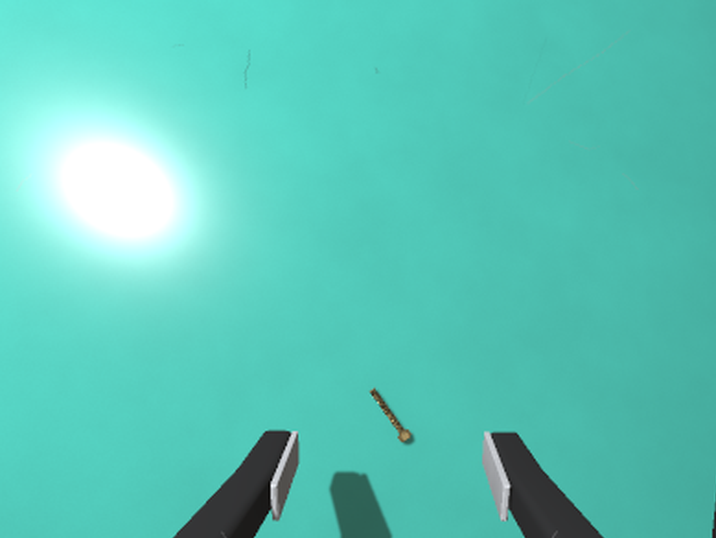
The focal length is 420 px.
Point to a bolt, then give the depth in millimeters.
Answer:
(391,417), 168 millimeters

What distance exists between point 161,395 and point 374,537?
0.326ft

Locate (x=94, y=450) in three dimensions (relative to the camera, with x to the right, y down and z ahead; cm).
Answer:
(-9.5, 6.6, 16.2)

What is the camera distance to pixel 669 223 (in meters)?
0.202

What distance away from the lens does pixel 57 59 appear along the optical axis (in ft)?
0.640

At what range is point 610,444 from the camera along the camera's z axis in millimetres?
175

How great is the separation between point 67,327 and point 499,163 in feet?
0.645

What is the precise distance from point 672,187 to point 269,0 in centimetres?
22.4

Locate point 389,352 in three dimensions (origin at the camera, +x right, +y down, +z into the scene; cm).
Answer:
(1.4, 3.6, 17.7)

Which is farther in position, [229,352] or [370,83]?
[370,83]

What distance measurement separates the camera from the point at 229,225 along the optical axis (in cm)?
18.4

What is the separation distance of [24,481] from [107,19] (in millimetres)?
190

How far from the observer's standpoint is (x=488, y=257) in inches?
7.49

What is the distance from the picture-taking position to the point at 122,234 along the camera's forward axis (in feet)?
0.592

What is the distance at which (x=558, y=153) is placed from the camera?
20.6 cm

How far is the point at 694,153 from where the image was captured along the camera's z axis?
0.213m
